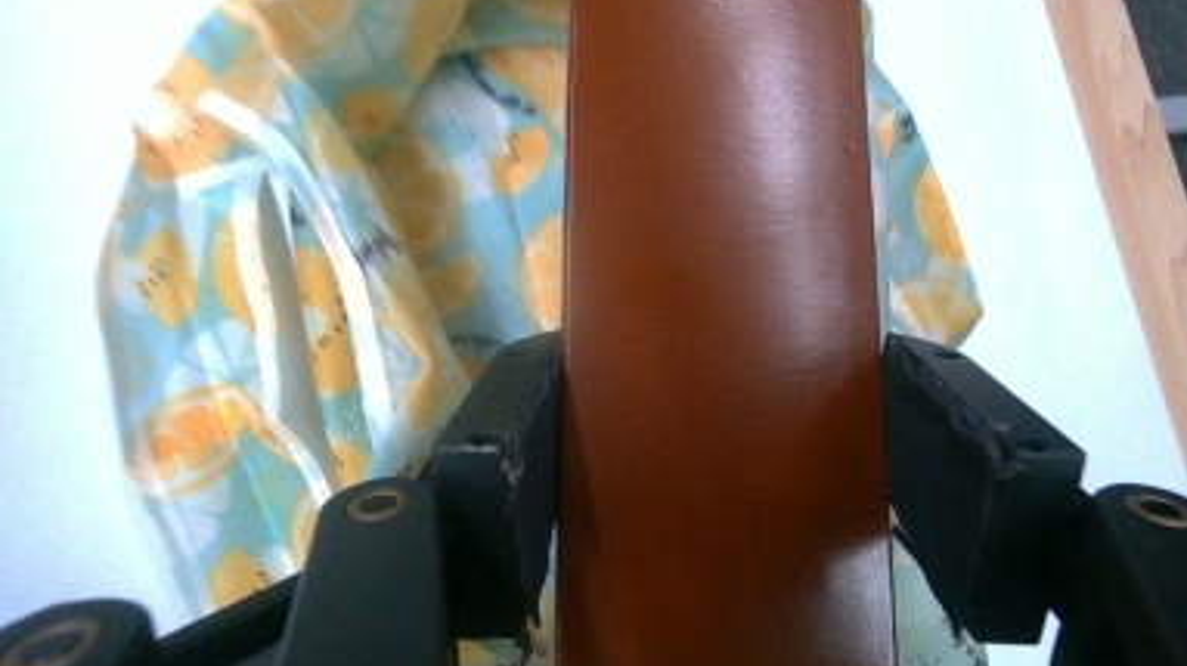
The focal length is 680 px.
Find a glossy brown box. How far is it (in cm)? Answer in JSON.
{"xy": [723, 596], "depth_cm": 7.9}
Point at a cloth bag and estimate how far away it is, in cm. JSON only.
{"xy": [330, 261], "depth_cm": 19.9}
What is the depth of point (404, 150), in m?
0.231
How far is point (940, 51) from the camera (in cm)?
30.6
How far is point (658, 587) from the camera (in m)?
0.079
